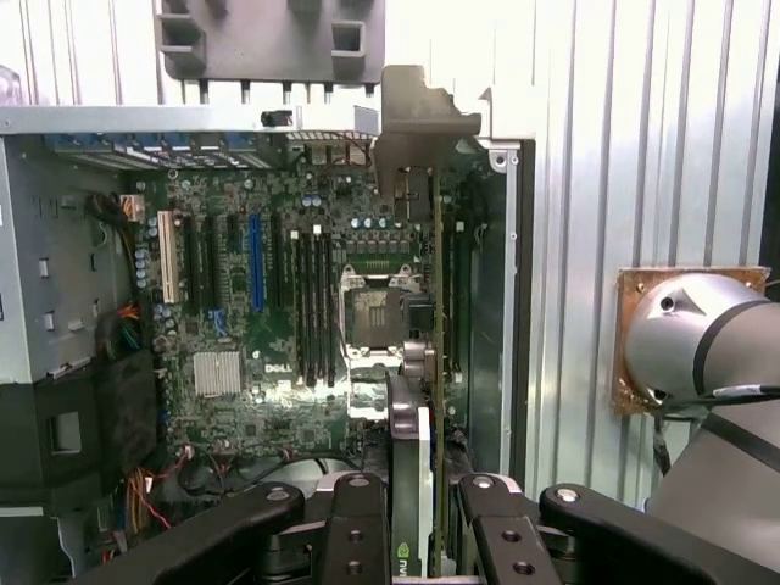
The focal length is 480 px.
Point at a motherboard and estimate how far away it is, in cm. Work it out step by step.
Location: (285, 280)
Endpoints: (151, 310), (468, 306)
Size in the image = √((468 − 151)² + (310 − 306)²) = 317 px
Real size ≈ 30.7 cm
Depth = focal length × real size ÷ size in the image = 480 × 30.7 ÷ 317 = 46.5 cm
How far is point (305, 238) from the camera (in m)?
0.457
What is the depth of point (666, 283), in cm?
49.1
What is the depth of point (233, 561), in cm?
8.6
